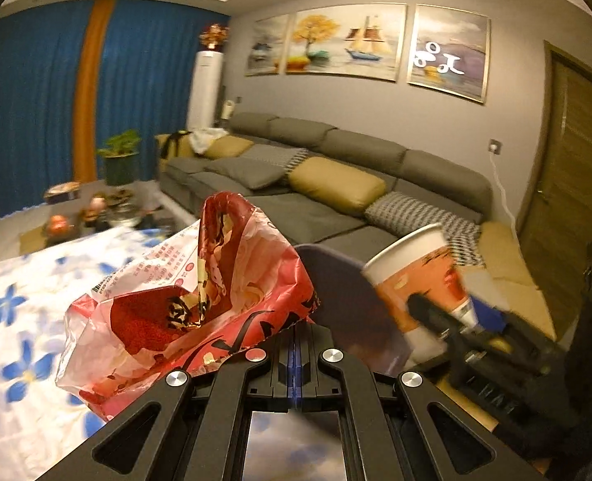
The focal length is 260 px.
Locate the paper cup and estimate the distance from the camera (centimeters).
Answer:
(422, 279), 14.8 centimeters

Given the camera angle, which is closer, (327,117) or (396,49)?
(396,49)

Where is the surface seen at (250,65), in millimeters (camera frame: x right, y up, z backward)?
(-533, 2085, -2451)

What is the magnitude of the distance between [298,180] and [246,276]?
1711mm

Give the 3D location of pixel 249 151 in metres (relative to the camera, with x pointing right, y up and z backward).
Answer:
(-0.419, 0.798, -2.151)

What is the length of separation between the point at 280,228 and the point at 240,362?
1218 mm

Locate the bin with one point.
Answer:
(339, 295)

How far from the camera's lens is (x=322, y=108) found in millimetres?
2043

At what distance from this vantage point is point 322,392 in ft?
0.219

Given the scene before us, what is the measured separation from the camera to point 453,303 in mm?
140

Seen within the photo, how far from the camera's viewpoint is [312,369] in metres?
0.077

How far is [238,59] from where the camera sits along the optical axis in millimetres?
2546

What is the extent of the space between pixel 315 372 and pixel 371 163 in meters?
1.798

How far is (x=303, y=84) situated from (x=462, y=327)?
99.19 inches

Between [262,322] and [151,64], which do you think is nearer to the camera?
[262,322]

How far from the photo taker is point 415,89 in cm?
148.2

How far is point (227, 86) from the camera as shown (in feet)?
9.179

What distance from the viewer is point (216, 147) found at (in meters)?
2.247

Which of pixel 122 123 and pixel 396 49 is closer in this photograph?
pixel 396 49

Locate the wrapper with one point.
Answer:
[190, 295]
